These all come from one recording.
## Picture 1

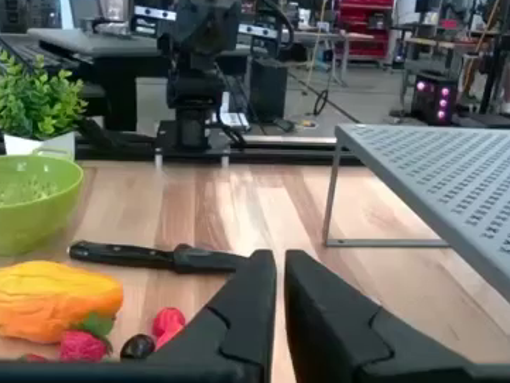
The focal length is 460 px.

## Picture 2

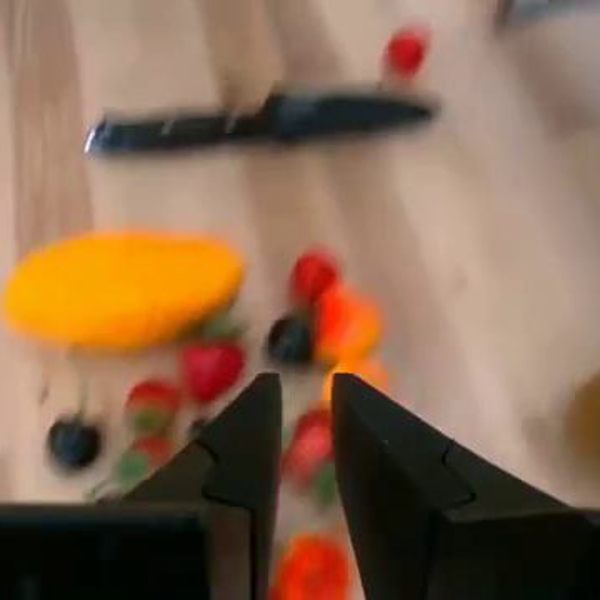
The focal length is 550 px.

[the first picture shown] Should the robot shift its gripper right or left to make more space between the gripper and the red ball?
right
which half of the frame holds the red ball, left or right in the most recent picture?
right
